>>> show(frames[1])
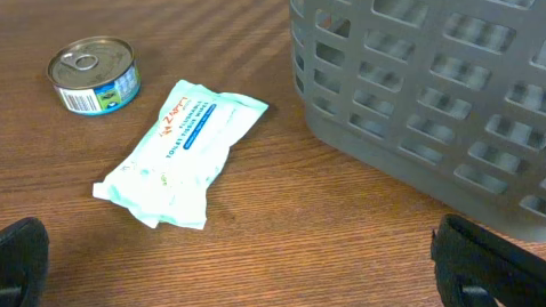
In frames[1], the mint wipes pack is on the left.
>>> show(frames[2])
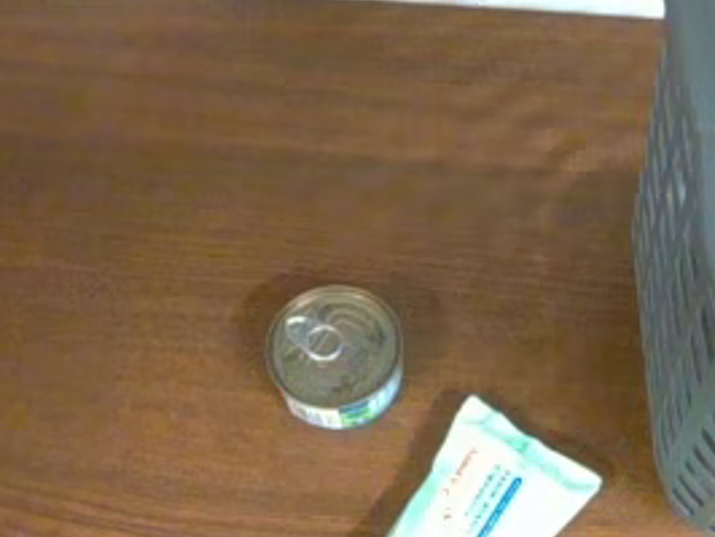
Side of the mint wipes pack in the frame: right.
